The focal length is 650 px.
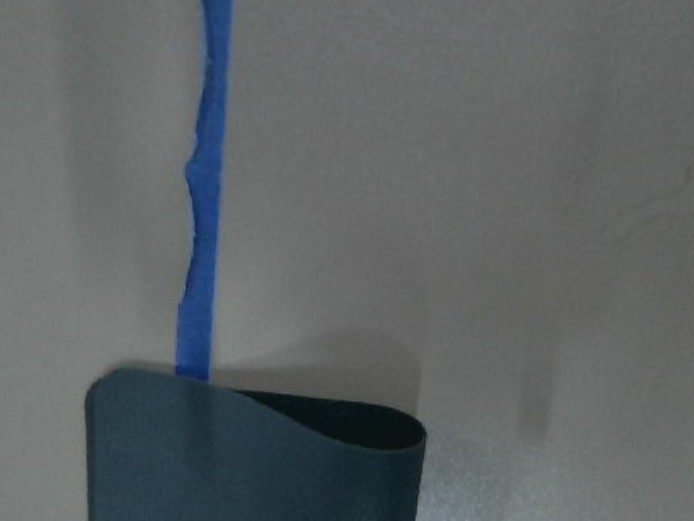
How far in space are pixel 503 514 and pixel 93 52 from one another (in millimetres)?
168

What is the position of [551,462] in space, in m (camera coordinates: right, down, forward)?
(0.057, 0.057, 0.182)

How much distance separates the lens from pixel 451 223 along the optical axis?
0.545 feet

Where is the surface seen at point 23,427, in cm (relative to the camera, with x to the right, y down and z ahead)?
(-9.8, 5.1, 19.0)

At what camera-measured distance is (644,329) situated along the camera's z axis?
170 mm

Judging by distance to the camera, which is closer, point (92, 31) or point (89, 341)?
point (92, 31)

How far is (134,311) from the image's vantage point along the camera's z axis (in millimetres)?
178

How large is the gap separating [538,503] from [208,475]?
0.094m

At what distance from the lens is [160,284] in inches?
6.91

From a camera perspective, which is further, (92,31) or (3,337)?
(3,337)

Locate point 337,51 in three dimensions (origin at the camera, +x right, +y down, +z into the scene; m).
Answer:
(-0.002, -0.050, 0.157)

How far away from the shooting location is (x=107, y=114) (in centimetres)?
16.5

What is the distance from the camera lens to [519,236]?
166mm

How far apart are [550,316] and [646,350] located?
0.027 meters

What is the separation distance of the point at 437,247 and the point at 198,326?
0.225ft

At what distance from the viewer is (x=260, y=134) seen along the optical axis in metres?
0.164

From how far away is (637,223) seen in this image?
0.535ft

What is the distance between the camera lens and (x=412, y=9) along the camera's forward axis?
0.154m

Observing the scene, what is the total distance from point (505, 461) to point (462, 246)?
0.209 feet

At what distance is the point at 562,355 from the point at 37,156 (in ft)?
0.487
